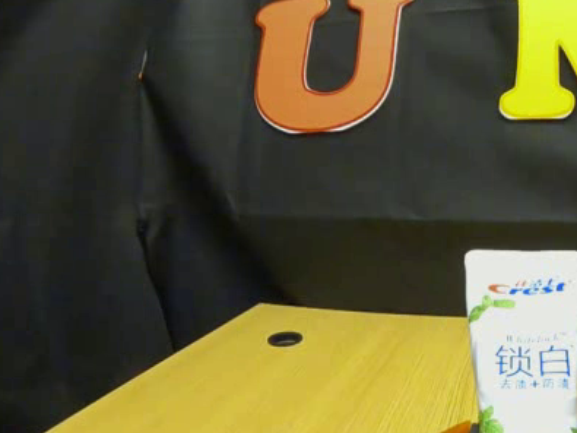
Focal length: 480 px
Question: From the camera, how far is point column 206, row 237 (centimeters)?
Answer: 82.3 cm

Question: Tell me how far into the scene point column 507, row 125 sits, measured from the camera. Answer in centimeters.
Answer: 58.0 cm

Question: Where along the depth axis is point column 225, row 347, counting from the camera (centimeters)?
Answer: 65.1 cm

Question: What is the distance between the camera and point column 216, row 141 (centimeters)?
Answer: 78.0 cm

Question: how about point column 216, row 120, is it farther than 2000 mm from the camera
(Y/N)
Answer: N

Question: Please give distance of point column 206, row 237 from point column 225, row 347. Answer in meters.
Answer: 0.240 m

